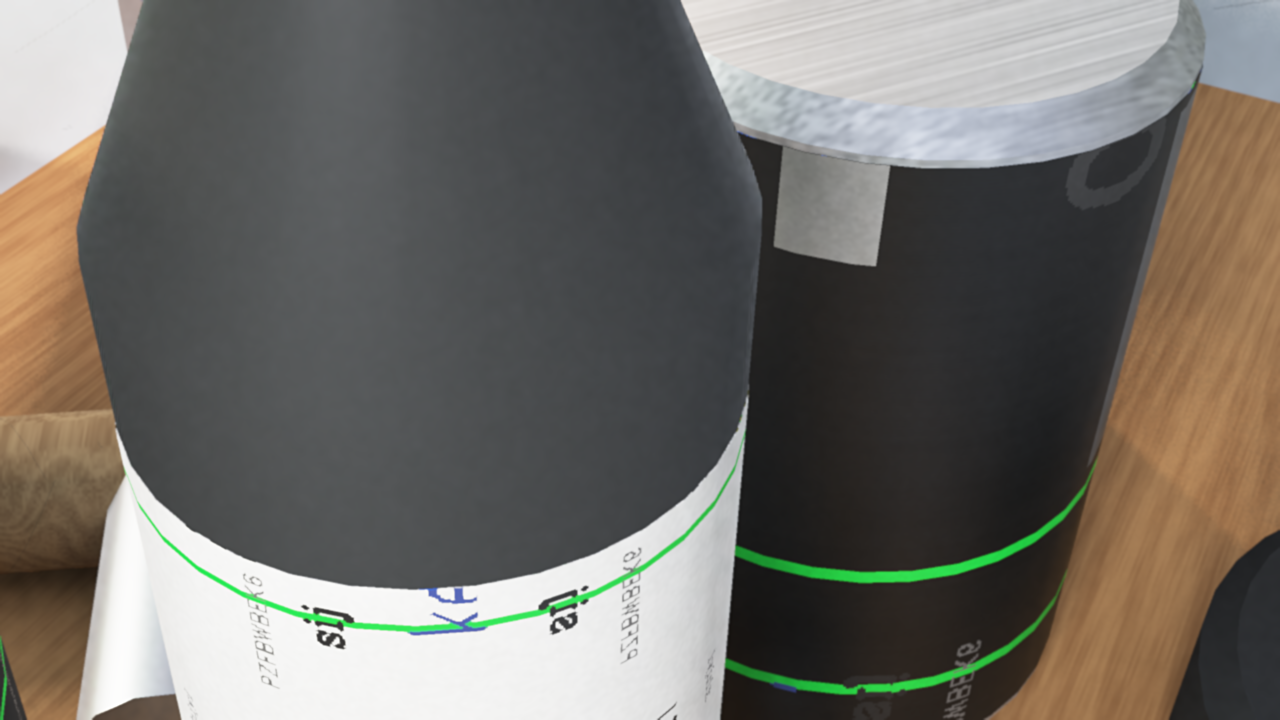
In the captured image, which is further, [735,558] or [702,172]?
[735,558]

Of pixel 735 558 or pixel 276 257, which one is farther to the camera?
pixel 735 558

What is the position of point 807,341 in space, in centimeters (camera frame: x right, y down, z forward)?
(2.0, -0.2, 19.6)

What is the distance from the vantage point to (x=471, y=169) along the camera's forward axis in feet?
0.375

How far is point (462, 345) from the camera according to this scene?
0.117 metres

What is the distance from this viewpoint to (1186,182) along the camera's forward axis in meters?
0.371

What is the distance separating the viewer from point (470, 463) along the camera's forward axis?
0.122m

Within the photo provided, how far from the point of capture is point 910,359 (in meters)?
0.195

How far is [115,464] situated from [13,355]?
0.228 ft

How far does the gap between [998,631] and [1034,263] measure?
6.6 centimetres

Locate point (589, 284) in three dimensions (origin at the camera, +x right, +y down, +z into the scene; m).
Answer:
(-0.004, -0.005, 0.120)

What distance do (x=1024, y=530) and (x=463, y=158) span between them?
130mm

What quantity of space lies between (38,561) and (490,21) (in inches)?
7.05

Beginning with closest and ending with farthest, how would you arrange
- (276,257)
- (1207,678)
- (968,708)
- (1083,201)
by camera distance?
(276,257), (1083,201), (1207,678), (968,708)

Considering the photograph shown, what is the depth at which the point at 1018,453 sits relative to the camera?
0.690 feet

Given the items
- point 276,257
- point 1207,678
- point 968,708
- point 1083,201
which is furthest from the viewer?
point 968,708

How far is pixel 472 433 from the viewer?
4.73 inches

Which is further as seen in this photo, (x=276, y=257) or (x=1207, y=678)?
(x=1207, y=678)

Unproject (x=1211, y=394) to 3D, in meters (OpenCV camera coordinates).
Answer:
(0.107, 0.006, 0.315)

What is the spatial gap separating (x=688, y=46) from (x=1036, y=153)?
0.210 feet

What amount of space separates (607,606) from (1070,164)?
3.08 inches

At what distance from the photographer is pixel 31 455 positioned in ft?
0.845

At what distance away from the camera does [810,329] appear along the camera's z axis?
0.195 metres
